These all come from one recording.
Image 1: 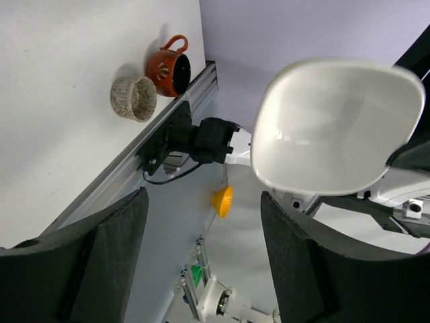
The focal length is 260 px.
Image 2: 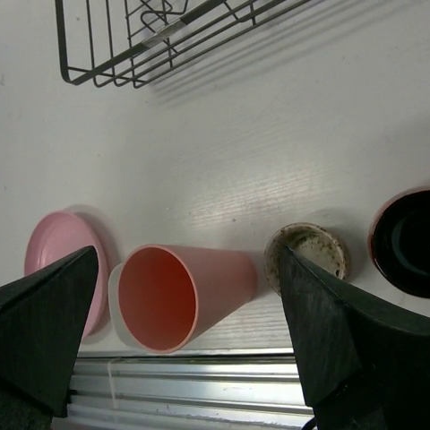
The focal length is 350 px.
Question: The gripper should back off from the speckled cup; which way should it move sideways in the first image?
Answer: Right

